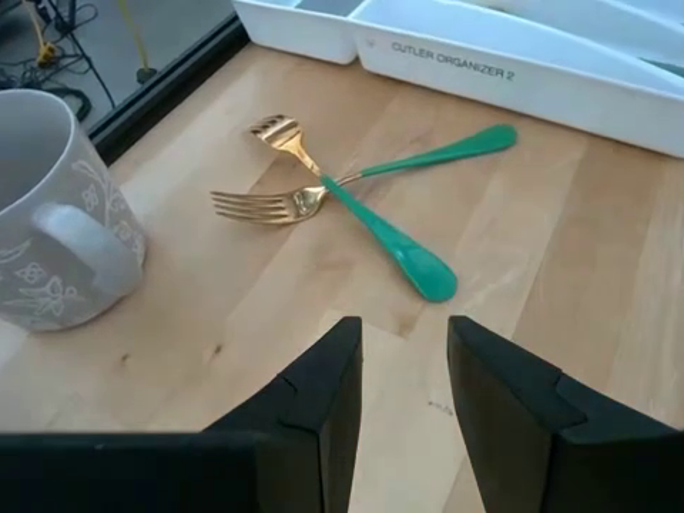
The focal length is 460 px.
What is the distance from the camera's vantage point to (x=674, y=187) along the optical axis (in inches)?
10.52

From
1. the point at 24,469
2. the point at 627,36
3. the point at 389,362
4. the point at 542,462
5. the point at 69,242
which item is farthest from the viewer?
the point at 627,36

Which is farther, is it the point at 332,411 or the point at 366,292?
the point at 366,292

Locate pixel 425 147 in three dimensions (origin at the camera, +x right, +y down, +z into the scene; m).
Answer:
(0.057, -0.075, 0.314)

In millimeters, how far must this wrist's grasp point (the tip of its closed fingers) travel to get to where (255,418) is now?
55

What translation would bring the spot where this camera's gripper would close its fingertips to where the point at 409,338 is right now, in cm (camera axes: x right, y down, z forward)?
(1.9, 2.2, 12.6)

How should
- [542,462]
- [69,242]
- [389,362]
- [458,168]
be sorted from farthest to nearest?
[458,168], [389,362], [69,242], [542,462]

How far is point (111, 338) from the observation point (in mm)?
259

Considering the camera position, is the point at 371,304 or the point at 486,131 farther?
the point at 486,131

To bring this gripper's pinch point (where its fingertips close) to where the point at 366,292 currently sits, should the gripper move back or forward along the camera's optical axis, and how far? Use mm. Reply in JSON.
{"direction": "forward", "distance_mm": 145}

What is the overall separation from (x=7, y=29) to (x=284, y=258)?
256.0 cm

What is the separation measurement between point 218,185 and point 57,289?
12.0 cm

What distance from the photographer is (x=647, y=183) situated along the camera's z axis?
271 millimetres

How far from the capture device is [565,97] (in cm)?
28.5

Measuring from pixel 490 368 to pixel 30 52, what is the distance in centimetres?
261.3

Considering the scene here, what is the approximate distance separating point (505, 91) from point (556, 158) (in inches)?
2.29

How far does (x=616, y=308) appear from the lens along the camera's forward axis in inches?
8.98

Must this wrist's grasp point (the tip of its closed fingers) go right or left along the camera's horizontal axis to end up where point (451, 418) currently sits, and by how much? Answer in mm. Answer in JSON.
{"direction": "right", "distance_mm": 34}

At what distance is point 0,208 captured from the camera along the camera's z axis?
10.77 inches

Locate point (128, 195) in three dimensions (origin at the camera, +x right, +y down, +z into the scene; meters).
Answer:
(-0.145, -0.041, 0.324)

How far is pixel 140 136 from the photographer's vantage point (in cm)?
35.9

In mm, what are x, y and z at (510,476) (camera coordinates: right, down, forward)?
(27, 35, 70)

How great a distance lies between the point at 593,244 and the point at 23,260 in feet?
0.94

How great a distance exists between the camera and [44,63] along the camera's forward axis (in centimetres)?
203.1

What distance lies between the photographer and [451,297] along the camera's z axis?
0.24 metres

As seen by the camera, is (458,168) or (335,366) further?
(458,168)

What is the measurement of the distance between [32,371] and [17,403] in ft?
0.06
